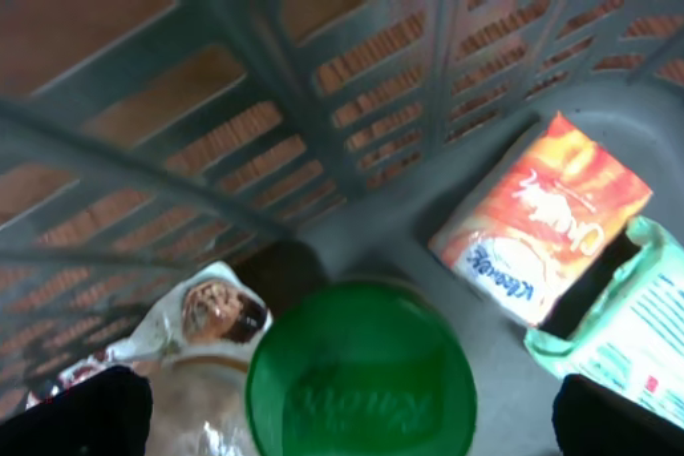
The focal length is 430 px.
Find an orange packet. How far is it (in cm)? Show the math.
Pixel: (545, 218)
Endpoints: (482, 288), (602, 148)
Size in pixels = √((602 − 482)² + (288 − 148)²) = 184 px
Physical size ≈ 7.2 cm
Distance = focal length × physical size / size in pixels = 430 × 7.2 / 184 = 16.8 cm
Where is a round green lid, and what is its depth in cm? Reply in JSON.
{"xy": [361, 386], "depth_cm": 12.0}
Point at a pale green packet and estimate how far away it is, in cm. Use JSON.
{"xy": [664, 331], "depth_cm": 16.1}
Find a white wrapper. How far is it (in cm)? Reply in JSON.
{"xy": [207, 319], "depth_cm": 18.9}
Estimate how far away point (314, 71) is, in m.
0.086
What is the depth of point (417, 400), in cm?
11.8
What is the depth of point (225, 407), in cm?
16.7
